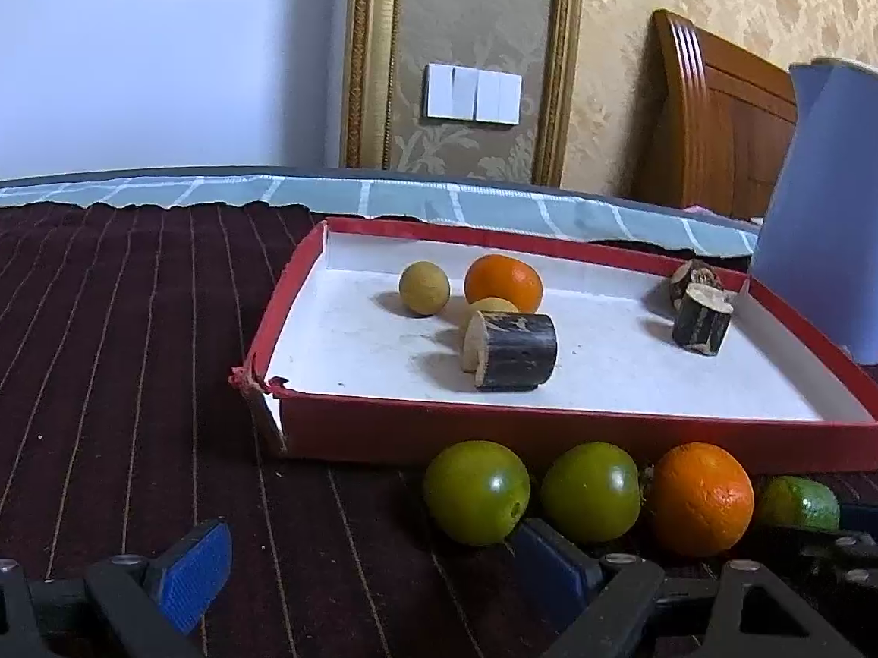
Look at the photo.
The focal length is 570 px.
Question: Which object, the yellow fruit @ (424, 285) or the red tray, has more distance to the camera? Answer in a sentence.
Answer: Given the yellow fruit @ (424, 285) and the red tray, the farther one from the lens is the yellow fruit.

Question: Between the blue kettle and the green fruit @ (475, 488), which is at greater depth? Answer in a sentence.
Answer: Of the blue kettle and the green fruit @ (475, 488), the one with the larger depth is the blue kettle.

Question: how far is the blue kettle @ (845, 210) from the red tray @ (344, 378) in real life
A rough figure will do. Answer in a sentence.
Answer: The actual distance between the red tray @ (344, 378) and the blue kettle @ (845, 210) is close to 39 cm.

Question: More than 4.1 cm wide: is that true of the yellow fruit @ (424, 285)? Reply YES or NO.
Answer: NO

